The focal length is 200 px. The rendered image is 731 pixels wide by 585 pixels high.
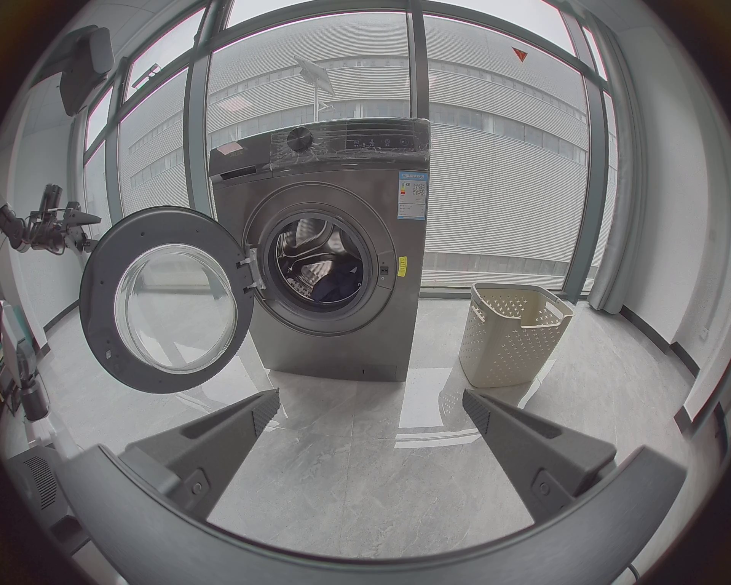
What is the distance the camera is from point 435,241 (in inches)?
47.24

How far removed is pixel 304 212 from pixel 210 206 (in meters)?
1.279

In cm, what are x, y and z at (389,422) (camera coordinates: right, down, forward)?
(7.7, 43.9, 58.1)

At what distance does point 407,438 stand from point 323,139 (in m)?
0.853

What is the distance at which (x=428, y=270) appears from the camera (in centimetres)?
131.0

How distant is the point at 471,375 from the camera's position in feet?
2.257

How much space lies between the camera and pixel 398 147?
1.217 feet

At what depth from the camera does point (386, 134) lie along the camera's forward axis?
0.363 meters

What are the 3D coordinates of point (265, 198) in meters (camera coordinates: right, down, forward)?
(-0.262, -0.239, 0.450)

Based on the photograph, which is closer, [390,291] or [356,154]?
[356,154]

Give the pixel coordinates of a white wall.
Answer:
[686,229]

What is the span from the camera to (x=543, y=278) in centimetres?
127.2

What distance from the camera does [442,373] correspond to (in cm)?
76.0

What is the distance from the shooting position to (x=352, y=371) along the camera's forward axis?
0.704 m

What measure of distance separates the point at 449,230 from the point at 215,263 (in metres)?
1.205

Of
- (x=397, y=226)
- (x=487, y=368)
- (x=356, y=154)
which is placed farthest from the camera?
(x=487, y=368)

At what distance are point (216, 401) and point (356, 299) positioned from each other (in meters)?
0.700

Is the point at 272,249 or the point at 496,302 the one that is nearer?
the point at 272,249

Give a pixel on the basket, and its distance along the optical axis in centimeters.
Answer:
(509, 331), 52.8 centimeters
